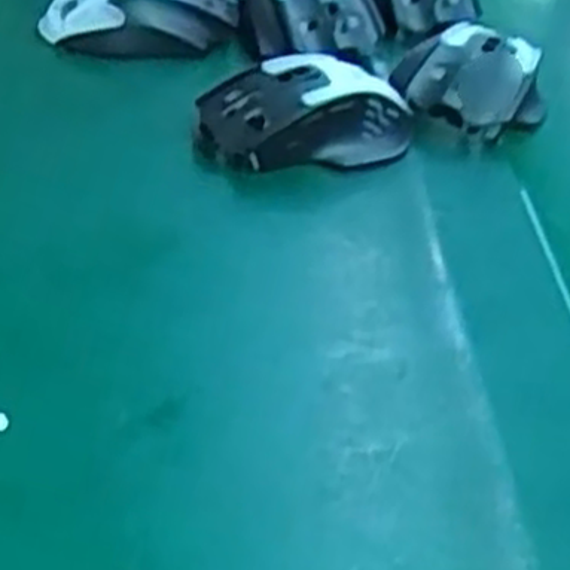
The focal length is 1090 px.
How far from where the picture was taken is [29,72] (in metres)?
0.65

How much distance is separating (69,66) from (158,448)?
312mm

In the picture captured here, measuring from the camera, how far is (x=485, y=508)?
1.270 feet

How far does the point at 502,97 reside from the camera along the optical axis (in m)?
0.59

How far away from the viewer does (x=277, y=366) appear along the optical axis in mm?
441

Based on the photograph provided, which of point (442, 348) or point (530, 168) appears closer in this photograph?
point (442, 348)

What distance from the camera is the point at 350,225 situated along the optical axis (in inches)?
20.88

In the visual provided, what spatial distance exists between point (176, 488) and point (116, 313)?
10.5cm

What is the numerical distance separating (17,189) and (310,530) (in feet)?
0.87

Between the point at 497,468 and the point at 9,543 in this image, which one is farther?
the point at 497,468

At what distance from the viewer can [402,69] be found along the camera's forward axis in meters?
0.61

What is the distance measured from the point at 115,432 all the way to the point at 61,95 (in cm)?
27.3

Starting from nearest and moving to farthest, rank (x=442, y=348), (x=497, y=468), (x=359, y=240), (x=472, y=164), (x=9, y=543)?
1. (x=9, y=543)
2. (x=497, y=468)
3. (x=442, y=348)
4. (x=359, y=240)
5. (x=472, y=164)

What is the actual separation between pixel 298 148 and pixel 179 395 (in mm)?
178

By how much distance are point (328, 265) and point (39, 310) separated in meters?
0.13

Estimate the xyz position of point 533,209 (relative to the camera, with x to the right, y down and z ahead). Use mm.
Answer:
(123, -37, 566)

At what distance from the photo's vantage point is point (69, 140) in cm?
58.4

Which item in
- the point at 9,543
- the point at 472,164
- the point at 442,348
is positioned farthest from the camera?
the point at 472,164

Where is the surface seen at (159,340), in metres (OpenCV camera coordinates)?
(-0.052, 0.023, 0.453)

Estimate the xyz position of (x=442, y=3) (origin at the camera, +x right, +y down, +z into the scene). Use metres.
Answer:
(0.090, -0.163, 0.672)

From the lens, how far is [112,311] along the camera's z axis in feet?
1.53

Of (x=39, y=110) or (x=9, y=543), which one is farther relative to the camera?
(x=39, y=110)

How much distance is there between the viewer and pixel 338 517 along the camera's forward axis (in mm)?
380
